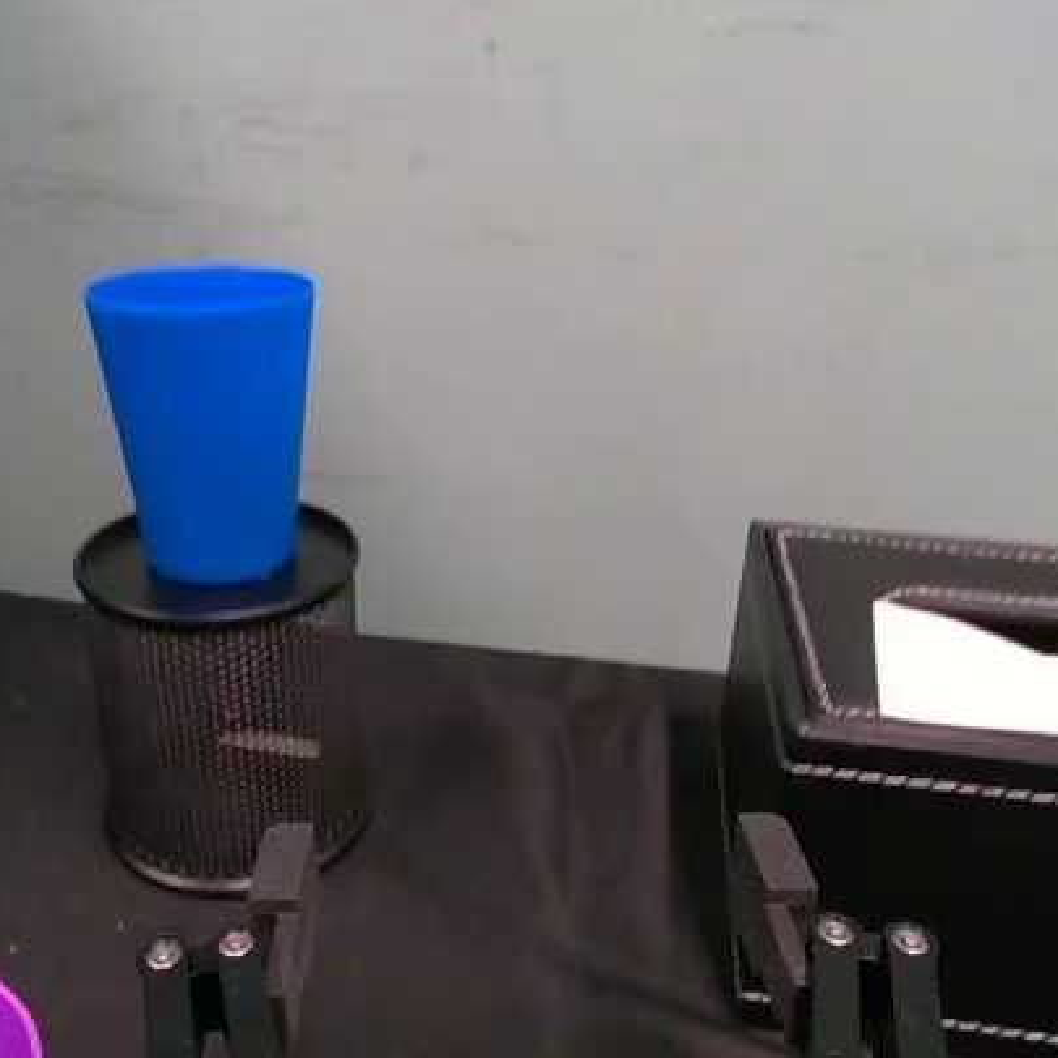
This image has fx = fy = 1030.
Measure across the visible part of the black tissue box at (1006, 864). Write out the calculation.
Physical size ~ 15.1 cm
Edge pixels: (989, 1056), (1035, 549)
Size in pixels = sqrt((1035 - 989)**2 + (1056 - 549)**2) = 509 px
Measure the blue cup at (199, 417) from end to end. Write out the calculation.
Physical size ~ 9.5 cm
Edge pixels: (199, 267), (199, 583)
Size in pixels = 583 - 267 = 316 px
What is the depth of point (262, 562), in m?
0.300
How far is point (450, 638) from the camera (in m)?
0.810
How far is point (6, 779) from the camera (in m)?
0.361
